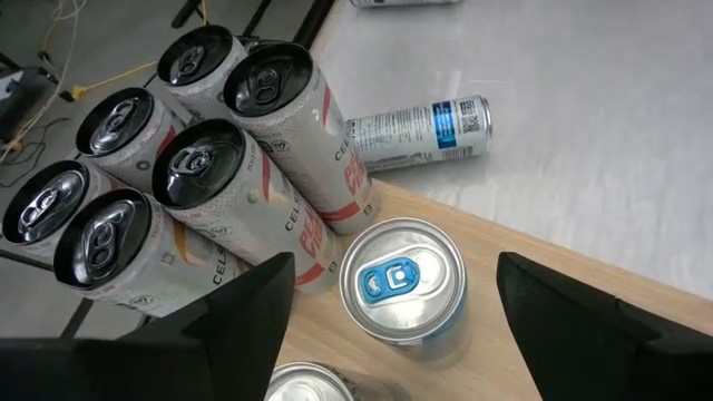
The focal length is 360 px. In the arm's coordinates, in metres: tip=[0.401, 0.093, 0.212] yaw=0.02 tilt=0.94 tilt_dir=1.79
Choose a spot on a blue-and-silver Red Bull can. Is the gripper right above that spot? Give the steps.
Blue-and-silver Red Bull can: at (402, 274)
Going straight down, the gripper lands at: (410, 298)
Error right in the image ~ -0.002 m
Error up in the image ~ 0.009 m
Image right, in the arm's axes = (cos(yaw), sin(yaw)) = (cos(0.02), sin(0.02)) = (1.000, 0.020)
Image up, in the arm's axes = (-sin(yaw), cos(yaw)) = (-0.020, 1.000)
Move = error right * image right + error up * image up = -0.002 * (1.000, 0.020) + 0.009 * (-0.020, 1.000) = (-0.002, 0.009) m
Target = tip + move = (0.401, 0.093) + (-0.002, 0.009) = (0.399, 0.102) m
Distance to move = sqrt((-0.002)**2 + 0.009**2) = 0.009 m
Lined up (within 0.02 m)? 0.009 < 0.02, so yes
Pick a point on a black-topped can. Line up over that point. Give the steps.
Black-topped can: at (70, 183)
Going straight down, the gripper lands at: (410, 298)
Error right in the image ~ -0.183 m
Error up in the image ~ 0.075 m
Image right, in the arm's axes = (cos(yaw), sin(yaw)) = (cos(0.02), sin(0.02)) = (1.000, 0.020)
Image up, in the arm's axes = (-sin(yaw), cos(yaw)) = (-0.020, 1.000)
Move = error right * image right + error up * image up = -0.183 * (1.000, 0.020) + 0.075 * (-0.020, 1.000) = (-0.184, 0.071) m
Target = tip + move = (0.401, 0.093) + (-0.184, 0.071) = (0.217, 0.164) m
Distance to move = sqrt((-0.184)**2 + 0.071**2) = 0.197 m
Already lined up (within 0.02 m)? 0.197 >= 0.02, so no
